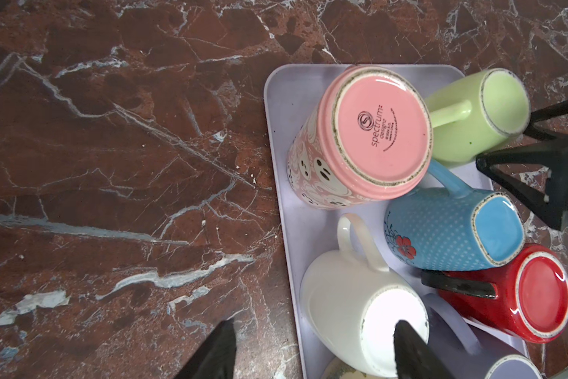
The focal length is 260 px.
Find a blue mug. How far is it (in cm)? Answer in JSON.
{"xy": [452, 228], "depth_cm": 20.7}
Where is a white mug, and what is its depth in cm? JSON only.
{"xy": [356, 298], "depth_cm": 17.2}
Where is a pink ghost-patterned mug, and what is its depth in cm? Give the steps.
Position in the image: (363, 141)
Opposite edges: (313, 112), (418, 181)
Size in pixels = √((418 − 313)² + (181 − 112)²) = 126 px
Actual size ≈ 8.0 cm
Depth = focal length × actual size ÷ size in pixels = 260 × 8.0 ÷ 126 = 16.5 cm
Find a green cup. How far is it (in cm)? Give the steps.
Position in the image: (480, 108)
Opposite edges: (458, 80), (491, 149)
Size in pixels = √((491 − 458)² + (149 − 80)²) = 76 px
Actual size ≈ 6.4 cm
Depth = focal length × actual size ÷ size in pixels = 260 × 6.4 ÷ 76 = 21.9 cm
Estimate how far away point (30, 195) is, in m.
0.205
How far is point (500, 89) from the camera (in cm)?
21.8
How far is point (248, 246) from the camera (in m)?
0.247
